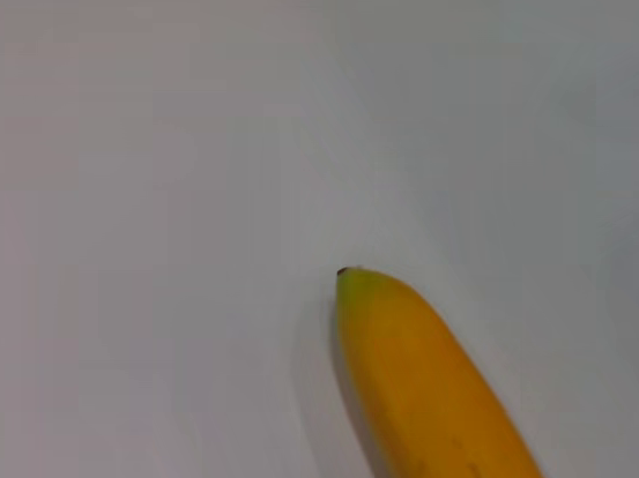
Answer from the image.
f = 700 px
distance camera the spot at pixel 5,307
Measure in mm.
231 millimetres

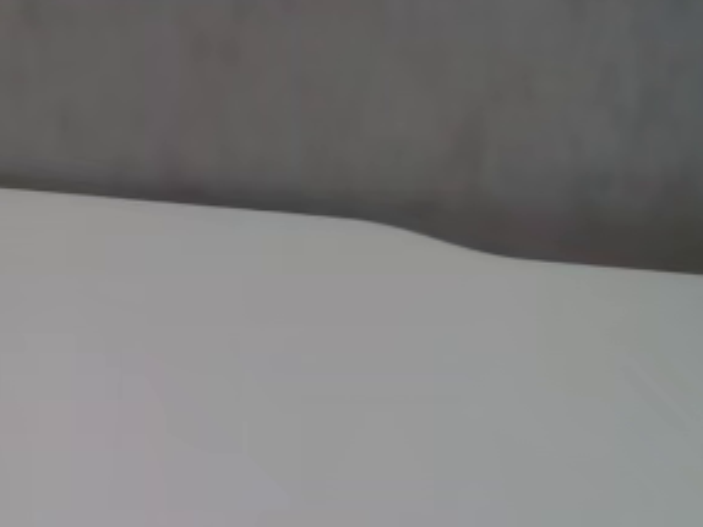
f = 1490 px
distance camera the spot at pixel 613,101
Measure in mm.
545 millimetres

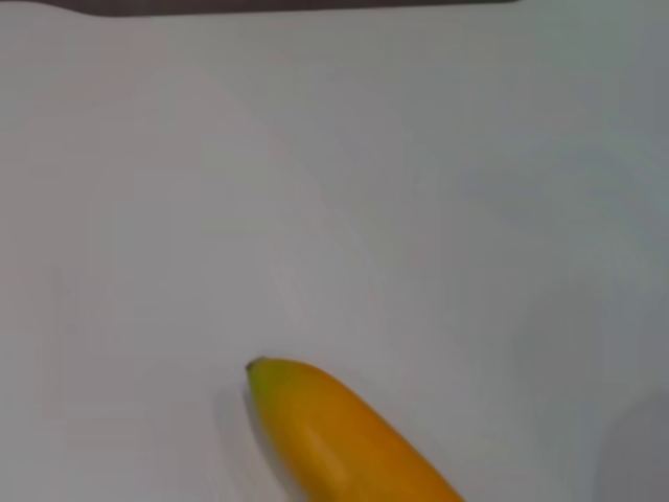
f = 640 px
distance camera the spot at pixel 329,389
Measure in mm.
215 millimetres

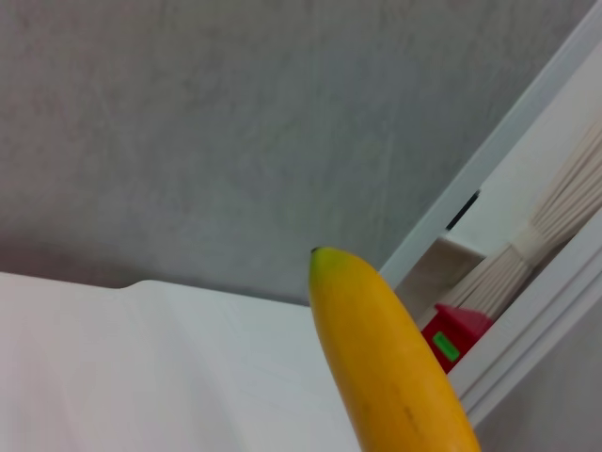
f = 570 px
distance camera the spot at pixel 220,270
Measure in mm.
620 millimetres

